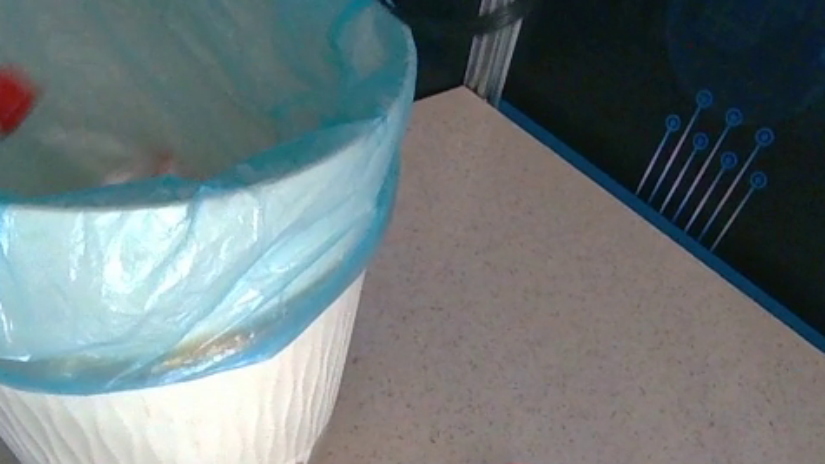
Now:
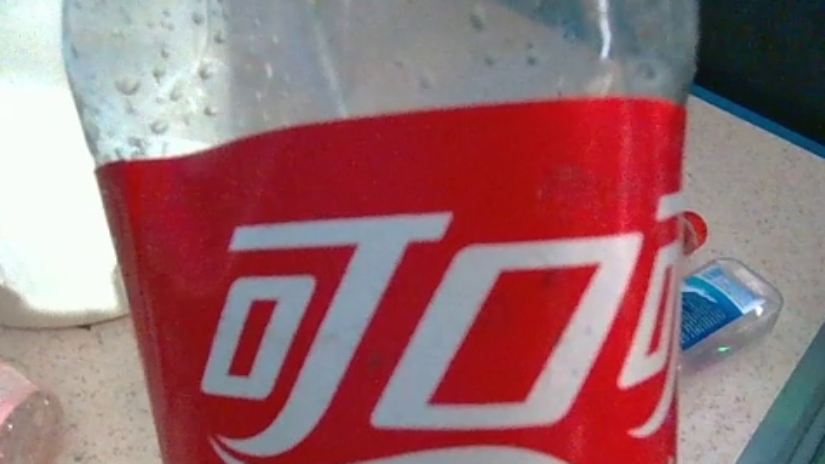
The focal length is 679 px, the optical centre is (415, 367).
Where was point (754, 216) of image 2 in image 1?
out of view
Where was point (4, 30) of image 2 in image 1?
[174, 393]
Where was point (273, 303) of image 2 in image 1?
out of view
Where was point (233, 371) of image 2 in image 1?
out of view
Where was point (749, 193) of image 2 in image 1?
out of view
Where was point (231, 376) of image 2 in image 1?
out of view
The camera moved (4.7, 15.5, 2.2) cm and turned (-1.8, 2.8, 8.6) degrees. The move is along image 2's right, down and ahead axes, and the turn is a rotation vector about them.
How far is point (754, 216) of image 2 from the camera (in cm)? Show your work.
Match in image 1: out of view, so can't triangulate
Estimated depth ≈ 56.6 cm
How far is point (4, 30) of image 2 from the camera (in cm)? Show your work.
Match in image 1: (174, 393)
Lens distortion: small
With the camera's turn undone = (174, 393) rotated by (1.8, -2.8, -8.6) degrees = (142, 411)
Parallax in y = 411 - 30 = 381 px
Pixels from centre = 411 - 367 = 44 px
Depth = (focal length * move down - pixels from centre * move ahead) / parallax = (679 * 15.5 - 44 * 2.2) / 381 = (10524.5 - 96.8) / 381 = 10427.7 / 381 = 27.4 cm
